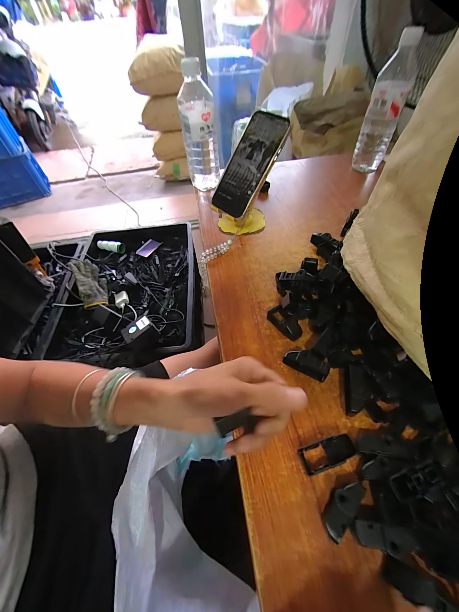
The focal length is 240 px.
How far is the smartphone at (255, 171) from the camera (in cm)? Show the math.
Edges: (276, 114), (224, 214)
Physical size across the line of sight ≈ 19.0 cm
Size in pixels = sqrt((276 - 224)^2 + (214 - 114)^2) = 113 px
Depth = focal length * physical size / size in pixels = 240 * 19.0 / 113 = 40.4 cm
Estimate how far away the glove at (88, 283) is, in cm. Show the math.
Edges: (79, 259), (96, 305)
Physical size across the line of sight ≈ 16.6 cm
Size in pixels = sqrt((96 - 79)^2 + (305 - 259)^2) = 49 px
Depth = focal length * physical size / size in pixels = 240 * 16.6 / 49 = 81.3 cm
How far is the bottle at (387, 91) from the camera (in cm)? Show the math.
Edges: (417, 26), (358, 172)
Physical size across the line of sight ≈ 33.1 cm
Size in pixels = sqrt((417 - 358)^2 + (172 - 26)^2) = 157 px
Depth = focal length * physical size / size in pixels = 240 * 33.1 / 157 = 50.6 cm
